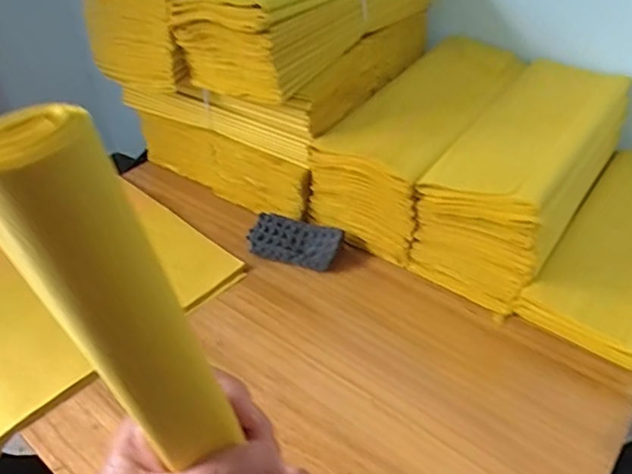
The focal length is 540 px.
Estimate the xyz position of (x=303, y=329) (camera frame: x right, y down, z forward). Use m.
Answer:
(-0.013, 0.094, 0.546)

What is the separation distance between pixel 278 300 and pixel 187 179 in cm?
26.0

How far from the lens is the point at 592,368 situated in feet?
1.655

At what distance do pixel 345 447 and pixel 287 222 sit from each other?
10.61 inches

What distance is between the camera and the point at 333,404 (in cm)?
48.4

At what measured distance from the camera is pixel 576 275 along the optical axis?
528 mm

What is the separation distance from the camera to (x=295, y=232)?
628 mm

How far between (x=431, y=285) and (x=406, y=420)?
16.4 cm

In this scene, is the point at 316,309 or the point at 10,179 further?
the point at 316,309

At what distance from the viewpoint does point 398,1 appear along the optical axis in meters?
0.666

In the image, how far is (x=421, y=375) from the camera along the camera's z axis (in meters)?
0.504

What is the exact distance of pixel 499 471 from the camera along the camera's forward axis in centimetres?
43.2

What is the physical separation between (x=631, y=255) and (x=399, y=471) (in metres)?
0.328

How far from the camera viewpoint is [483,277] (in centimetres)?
54.5

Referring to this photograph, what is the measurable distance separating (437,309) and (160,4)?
0.429 meters

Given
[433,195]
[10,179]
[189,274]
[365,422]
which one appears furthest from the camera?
[189,274]

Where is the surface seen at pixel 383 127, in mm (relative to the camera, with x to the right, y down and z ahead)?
(74, -120, 592)

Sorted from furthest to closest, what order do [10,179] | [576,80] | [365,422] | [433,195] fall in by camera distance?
[576,80] > [433,195] > [365,422] > [10,179]

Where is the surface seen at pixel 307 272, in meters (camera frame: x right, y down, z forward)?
(-0.010, 0.040, 0.604)

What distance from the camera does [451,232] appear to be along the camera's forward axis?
0.541m

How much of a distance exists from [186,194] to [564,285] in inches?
18.52

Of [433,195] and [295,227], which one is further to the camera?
[295,227]
